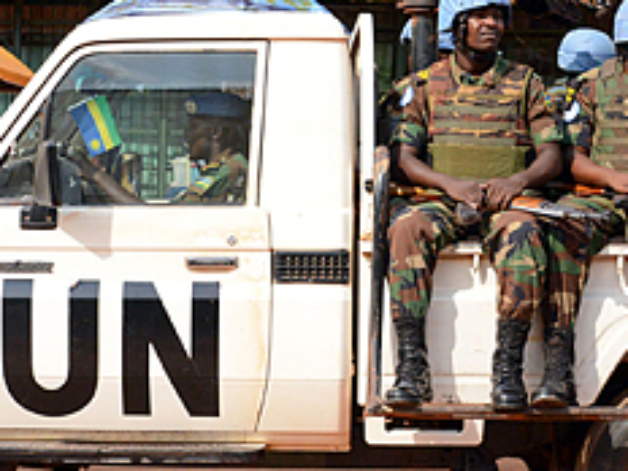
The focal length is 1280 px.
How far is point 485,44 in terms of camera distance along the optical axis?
486 cm

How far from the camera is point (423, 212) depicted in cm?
442

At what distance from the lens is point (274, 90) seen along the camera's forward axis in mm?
4598

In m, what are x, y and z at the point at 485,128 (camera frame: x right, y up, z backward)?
(0.65, 0.40, -4.82)

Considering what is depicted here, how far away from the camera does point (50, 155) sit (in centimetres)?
431

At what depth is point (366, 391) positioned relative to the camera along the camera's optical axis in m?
4.42

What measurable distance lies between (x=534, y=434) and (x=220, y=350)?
1.22 m

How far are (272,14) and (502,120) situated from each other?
0.95 meters

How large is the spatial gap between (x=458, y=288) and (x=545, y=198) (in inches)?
25.9

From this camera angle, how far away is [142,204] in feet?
14.9

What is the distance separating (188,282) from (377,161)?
86 cm

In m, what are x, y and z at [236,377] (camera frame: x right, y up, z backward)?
(-0.27, -0.49, -4.48)

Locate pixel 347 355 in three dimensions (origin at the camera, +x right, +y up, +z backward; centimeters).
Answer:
(12, -42, -447)

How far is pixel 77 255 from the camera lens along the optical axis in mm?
4498

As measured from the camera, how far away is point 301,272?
4475 millimetres

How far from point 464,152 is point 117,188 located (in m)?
1.31

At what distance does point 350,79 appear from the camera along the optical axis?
466 centimetres

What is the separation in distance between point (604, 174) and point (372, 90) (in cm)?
96
